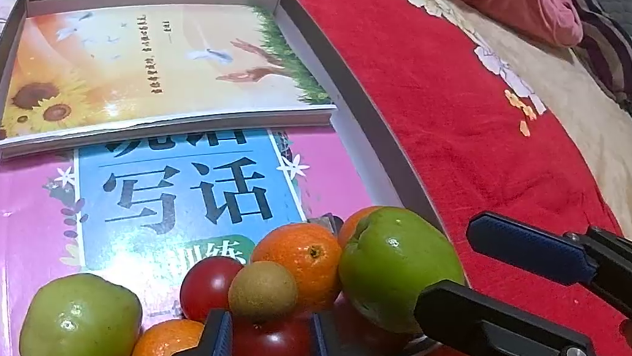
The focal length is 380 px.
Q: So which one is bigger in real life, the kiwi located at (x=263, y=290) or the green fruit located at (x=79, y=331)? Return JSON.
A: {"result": "green fruit"}
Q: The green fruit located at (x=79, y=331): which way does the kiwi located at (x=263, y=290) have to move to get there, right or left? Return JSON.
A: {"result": "left"}
